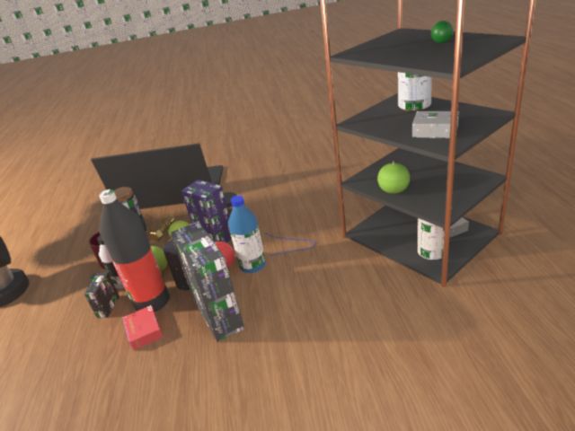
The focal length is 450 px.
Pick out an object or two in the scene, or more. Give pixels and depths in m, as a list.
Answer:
- ball (442,31): 0.898 m
- box (208,280): 0.891 m

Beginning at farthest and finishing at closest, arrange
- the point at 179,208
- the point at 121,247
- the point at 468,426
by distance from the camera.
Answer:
1. the point at 179,208
2. the point at 121,247
3. the point at 468,426

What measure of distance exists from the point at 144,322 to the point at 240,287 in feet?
0.771

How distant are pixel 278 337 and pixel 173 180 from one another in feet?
2.253

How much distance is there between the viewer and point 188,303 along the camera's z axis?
1.091 metres

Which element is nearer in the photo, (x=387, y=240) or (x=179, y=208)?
(x=387, y=240)

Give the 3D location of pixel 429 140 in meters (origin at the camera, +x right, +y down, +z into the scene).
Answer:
(0.287, -0.151, 0.914)

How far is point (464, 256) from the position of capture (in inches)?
42.26

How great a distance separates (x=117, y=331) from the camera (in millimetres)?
1045

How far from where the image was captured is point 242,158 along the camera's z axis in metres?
1.719

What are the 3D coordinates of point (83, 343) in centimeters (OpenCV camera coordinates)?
(-46.4, 29.1, 102.9)

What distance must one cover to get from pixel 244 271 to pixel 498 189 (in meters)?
0.760

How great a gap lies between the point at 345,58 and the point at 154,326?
27.75 inches

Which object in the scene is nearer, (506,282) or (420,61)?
(420,61)

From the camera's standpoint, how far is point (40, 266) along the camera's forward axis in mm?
1312

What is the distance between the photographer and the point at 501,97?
1.847 meters

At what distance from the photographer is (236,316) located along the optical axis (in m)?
0.968

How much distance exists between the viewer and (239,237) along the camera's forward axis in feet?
3.574
